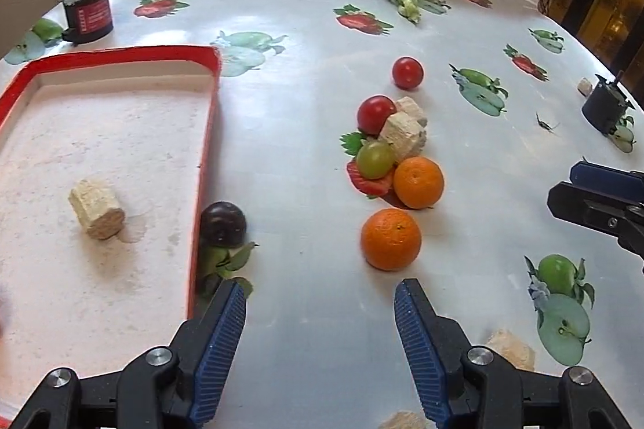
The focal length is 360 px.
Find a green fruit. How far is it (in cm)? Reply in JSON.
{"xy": [374, 157], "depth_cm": 24.4}
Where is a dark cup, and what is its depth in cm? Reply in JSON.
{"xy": [607, 104], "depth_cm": 35.8}
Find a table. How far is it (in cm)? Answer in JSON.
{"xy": [295, 58], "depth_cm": 34.1}
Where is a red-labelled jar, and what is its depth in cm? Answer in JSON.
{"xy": [88, 11], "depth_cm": 30.0}
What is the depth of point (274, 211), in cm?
22.7
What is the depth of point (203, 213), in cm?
19.3
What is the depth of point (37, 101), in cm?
25.4
